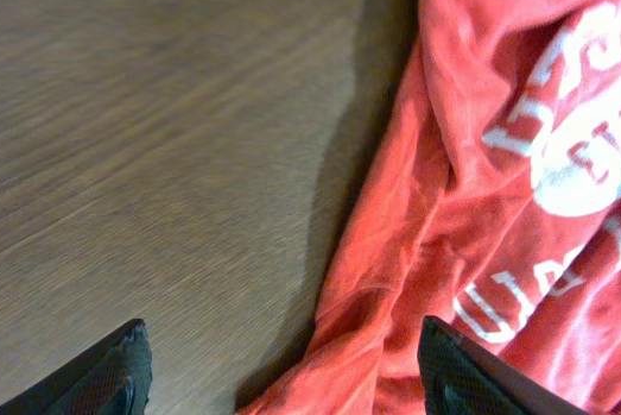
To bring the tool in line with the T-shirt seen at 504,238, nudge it right.
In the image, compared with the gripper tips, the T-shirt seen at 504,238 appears higher.
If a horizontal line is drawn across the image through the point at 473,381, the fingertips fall above it.
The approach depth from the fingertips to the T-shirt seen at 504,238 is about 11.6 centimeters.
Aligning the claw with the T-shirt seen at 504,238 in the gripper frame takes 12.3 centimeters right and 4.2 centimeters down.
